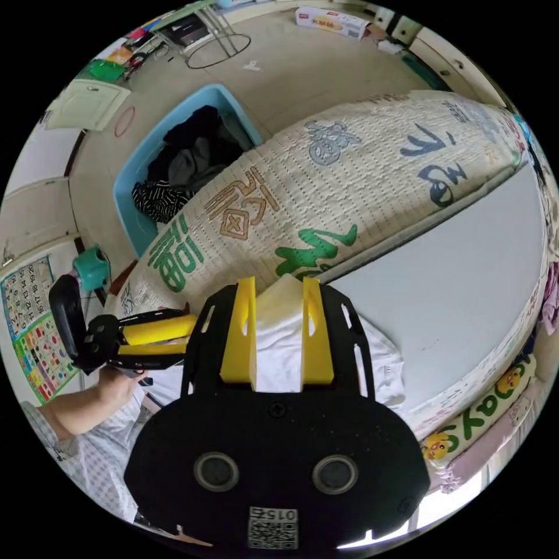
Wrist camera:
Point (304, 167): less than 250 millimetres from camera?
yep
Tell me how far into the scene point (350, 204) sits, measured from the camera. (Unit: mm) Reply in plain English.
Depth: 154 millimetres.
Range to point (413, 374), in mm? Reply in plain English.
Around 199 millimetres.
